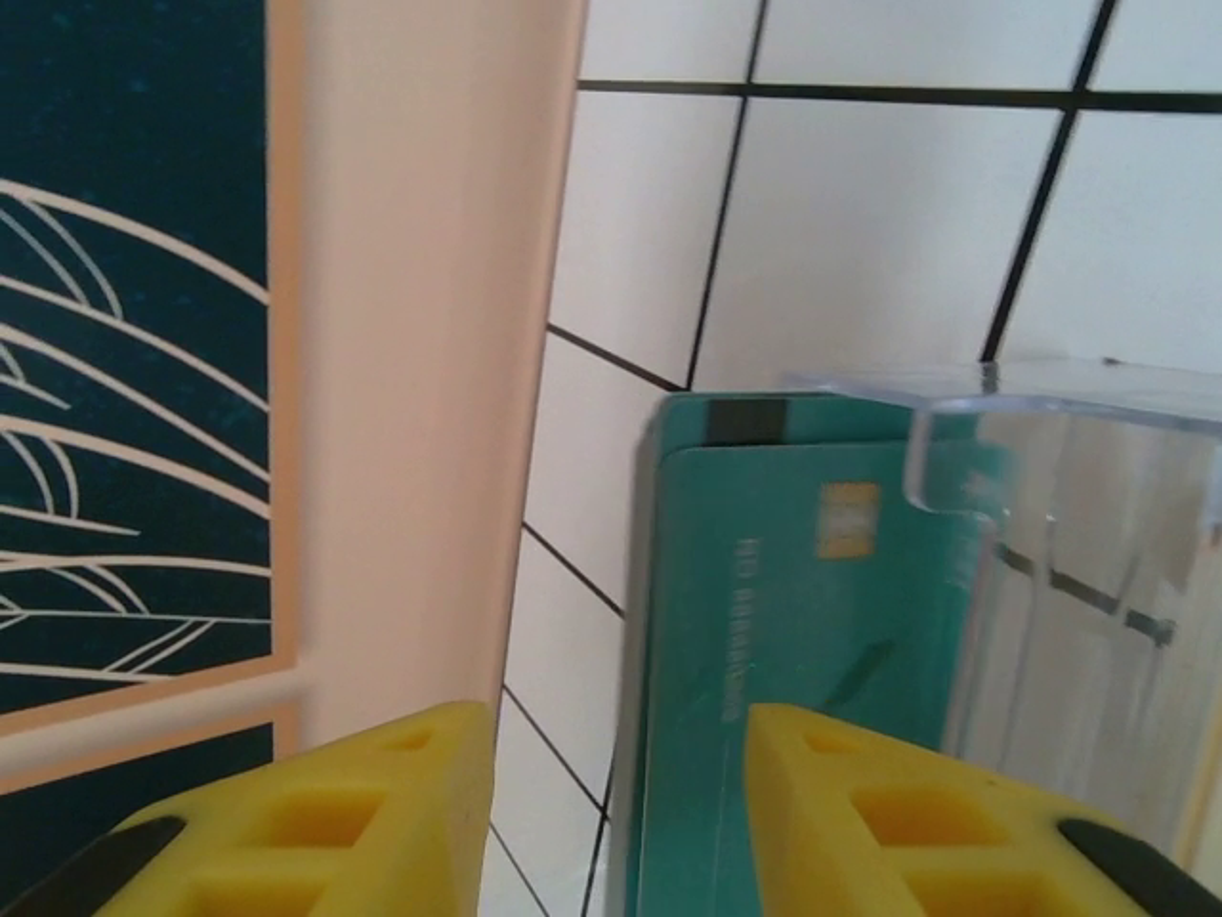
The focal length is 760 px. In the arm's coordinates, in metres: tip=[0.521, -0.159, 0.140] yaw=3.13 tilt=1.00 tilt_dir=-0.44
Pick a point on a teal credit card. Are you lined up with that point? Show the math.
Teal credit card: at (804, 587)
Where the gripper would land if it went straight down: (702, 710)
Gap right in the picture ≈ 0.004 m
Gap up in the picture ≈ 0.016 m
Picture right, in the arm's axes = (cos(yaw), sin(yaw)) = (cos(3.13), sin(3.13)) = (-1.000, 0.012)
Picture up, in the arm's axes = (-sin(yaw), cos(yaw)) = (-0.012, -1.000)
Move = gap right · picture right + gap up · picture up = 0.004 · (-1.000, 0.012) + 0.016 · (-0.012, -1.000) = (-0.004, -0.016) m
New position = tip + move = (0.521, -0.159) + (-0.004, -0.016) = (0.517, -0.175) m
Length of the move = √((-0.004)² + (-0.016)²) = 0.016 m
Lined up (within 0.02 m)? 0.016 < 0.02, so yes
